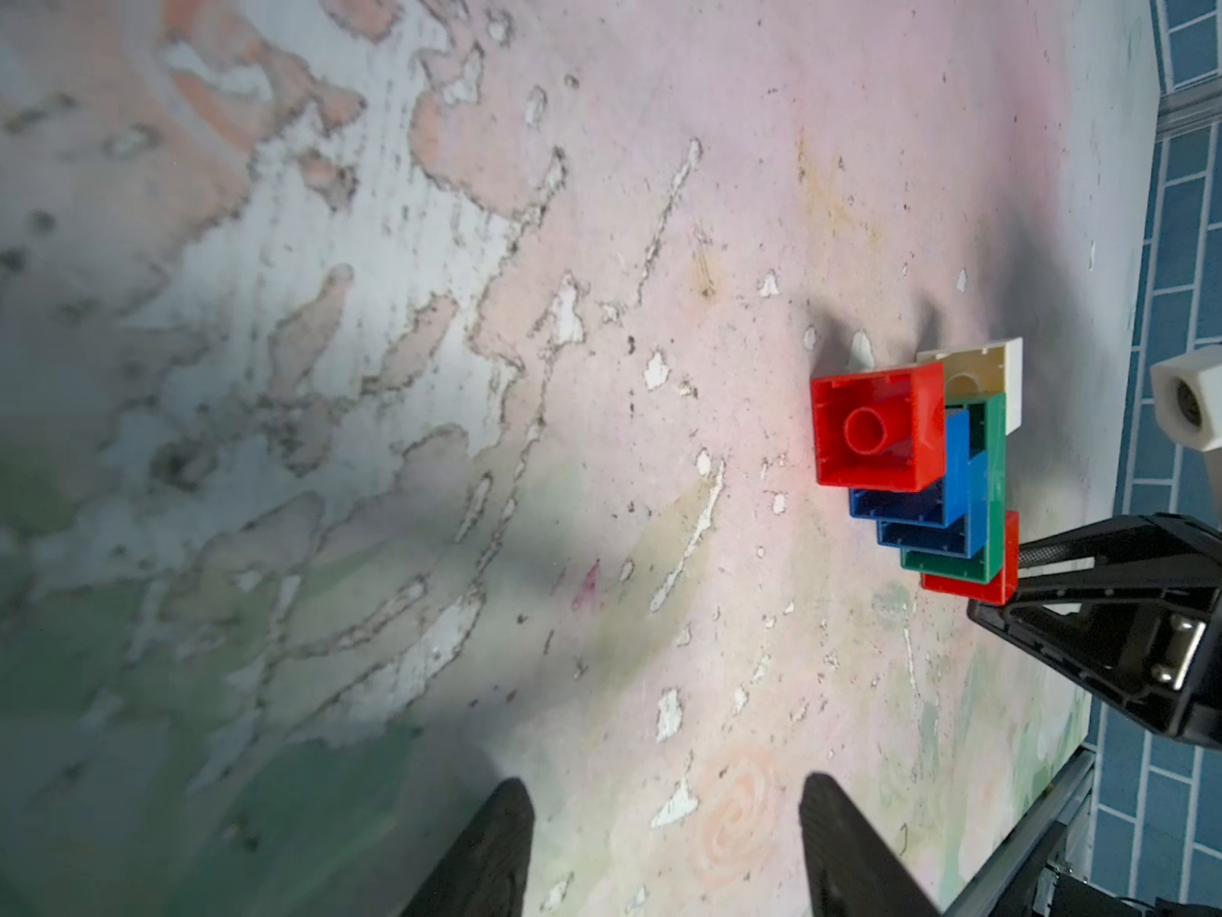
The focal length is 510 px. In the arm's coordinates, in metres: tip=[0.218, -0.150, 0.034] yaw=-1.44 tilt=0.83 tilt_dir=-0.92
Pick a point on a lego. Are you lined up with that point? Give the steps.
Lego: at (877, 412)
Spot straight below the gripper: (596, 734)
Offset right in the image: about 0.076 m
Offset up in the image: about 0.066 m
Image right, in the arm's axes = (cos(yaw), sin(yaw)) = (cos(-1.44), sin(-1.44)) = (0.130, -0.991)
Image up, in the arm's axes = (-sin(yaw), cos(yaw)) = (0.991, 0.130)
Move = offset right * image right + offset up * image up = 0.076 * (0.130, -0.991) + 0.066 * (0.991, 0.130) = (0.075, -0.067) m
Target = tip + move = (0.218, -0.150) + (0.075, -0.067) = (0.293, -0.217) m
Length of the move = sqrt(0.075^2 + (-0.067)^2) = 0.101 m
Lined up (within 0.02 m)? 0.101 >= 0.02, so no
